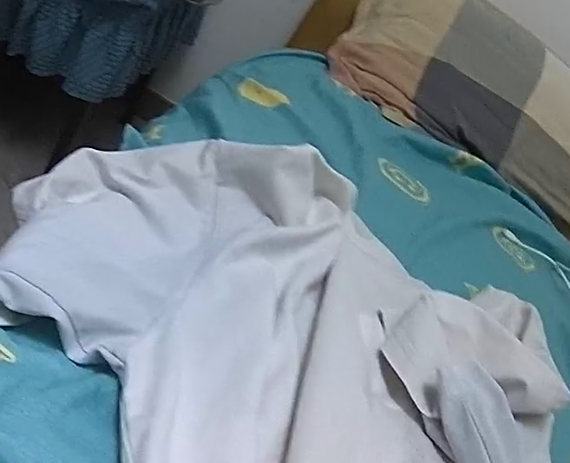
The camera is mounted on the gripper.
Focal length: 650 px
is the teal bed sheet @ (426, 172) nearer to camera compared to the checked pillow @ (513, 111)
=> yes
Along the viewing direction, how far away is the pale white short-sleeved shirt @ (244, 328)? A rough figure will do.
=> about 36 cm
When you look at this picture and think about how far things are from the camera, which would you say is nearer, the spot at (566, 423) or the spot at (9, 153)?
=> the spot at (566, 423)
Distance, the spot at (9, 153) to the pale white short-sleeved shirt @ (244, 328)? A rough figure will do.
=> about 90 cm
